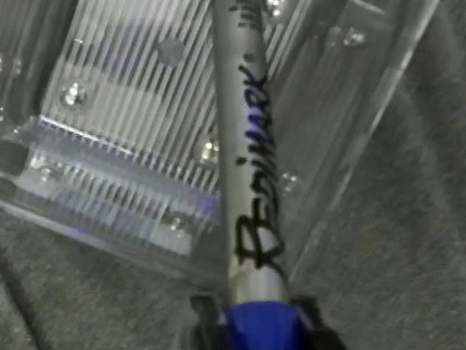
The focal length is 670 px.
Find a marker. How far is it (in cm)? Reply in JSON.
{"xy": [262, 319], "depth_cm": 15.1}
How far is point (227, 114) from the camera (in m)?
0.184
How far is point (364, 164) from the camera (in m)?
0.254
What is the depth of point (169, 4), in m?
0.236
